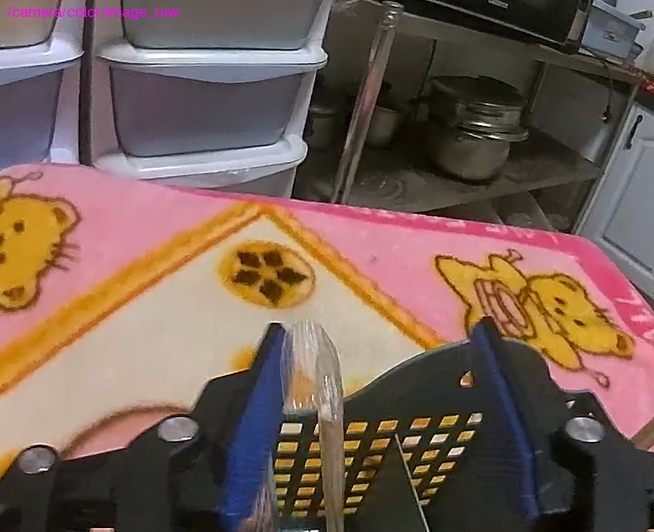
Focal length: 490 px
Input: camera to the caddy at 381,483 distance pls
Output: approx. 8.8 inches
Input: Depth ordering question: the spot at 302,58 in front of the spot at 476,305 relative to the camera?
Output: no
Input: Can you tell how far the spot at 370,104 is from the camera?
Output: approx. 28.3 inches
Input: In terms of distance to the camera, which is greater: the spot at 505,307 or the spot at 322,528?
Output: the spot at 505,307
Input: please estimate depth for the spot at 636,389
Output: approx. 16.0 inches
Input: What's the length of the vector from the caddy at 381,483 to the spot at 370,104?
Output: approx. 24.0 inches
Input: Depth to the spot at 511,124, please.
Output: approx. 38.9 inches
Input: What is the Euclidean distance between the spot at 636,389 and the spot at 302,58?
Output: approx. 23.4 inches
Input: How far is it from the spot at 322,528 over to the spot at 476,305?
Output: approx. 11.3 inches
